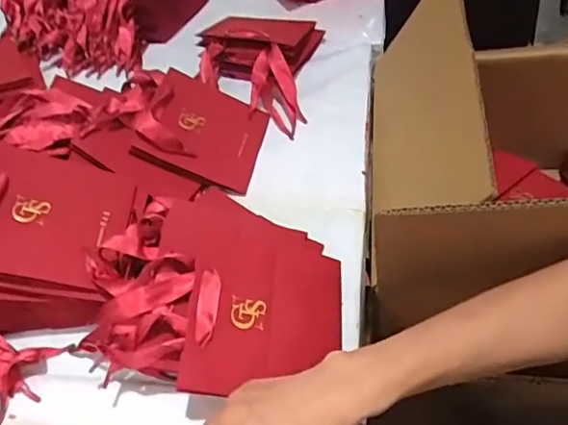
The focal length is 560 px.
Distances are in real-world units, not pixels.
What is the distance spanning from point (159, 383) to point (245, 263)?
0.130m

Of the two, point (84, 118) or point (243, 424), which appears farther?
point (84, 118)

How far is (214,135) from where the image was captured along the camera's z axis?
662 millimetres

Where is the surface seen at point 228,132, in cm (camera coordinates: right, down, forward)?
(-6.7, -9.8, 67.5)

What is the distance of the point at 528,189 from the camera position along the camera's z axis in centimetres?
79.2

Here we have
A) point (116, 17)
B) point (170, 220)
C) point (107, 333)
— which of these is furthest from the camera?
point (116, 17)

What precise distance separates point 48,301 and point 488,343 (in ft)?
1.228

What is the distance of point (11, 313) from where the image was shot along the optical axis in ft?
1.680

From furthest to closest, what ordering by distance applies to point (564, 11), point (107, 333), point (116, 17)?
point (564, 11)
point (116, 17)
point (107, 333)

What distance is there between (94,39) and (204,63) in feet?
0.677

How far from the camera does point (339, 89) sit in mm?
744

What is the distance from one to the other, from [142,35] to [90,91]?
0.231 metres

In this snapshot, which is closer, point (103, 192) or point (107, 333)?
point (107, 333)

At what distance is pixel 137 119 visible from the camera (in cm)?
61.7

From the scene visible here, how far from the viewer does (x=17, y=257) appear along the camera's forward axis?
1.600 feet

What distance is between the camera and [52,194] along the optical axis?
1.784ft

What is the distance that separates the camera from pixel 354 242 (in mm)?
579

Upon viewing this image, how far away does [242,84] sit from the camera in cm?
77.6

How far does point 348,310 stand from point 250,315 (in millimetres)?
109

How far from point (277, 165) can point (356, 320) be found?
220mm

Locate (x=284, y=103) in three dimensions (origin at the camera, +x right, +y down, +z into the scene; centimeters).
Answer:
(0.1, -14.2, 72.2)

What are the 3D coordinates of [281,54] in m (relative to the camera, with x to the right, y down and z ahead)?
(-0.003, -0.205, 0.721)

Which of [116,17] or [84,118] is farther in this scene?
[116,17]
